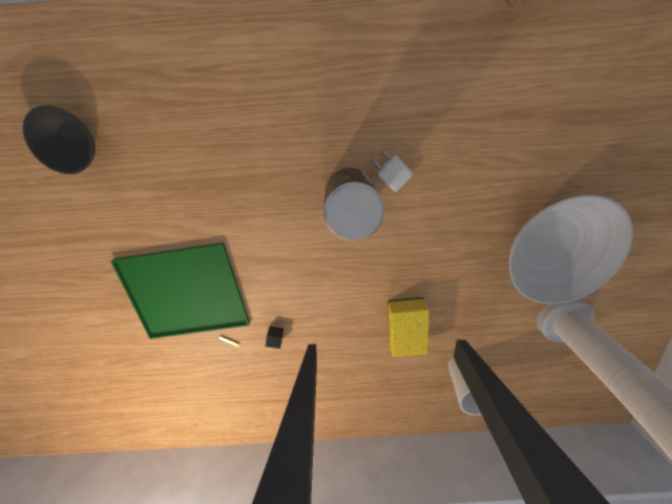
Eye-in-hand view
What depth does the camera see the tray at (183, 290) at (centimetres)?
53.7 centimeters.
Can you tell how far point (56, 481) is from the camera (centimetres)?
66.1 centimeters.
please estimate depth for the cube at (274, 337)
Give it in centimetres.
55.1 centimeters.
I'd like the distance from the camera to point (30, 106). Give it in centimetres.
41.9 centimeters.
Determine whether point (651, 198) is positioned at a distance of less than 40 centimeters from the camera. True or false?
False.
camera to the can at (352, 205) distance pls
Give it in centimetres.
36.9 centimeters.
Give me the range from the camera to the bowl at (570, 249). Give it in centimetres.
51.5 centimeters.
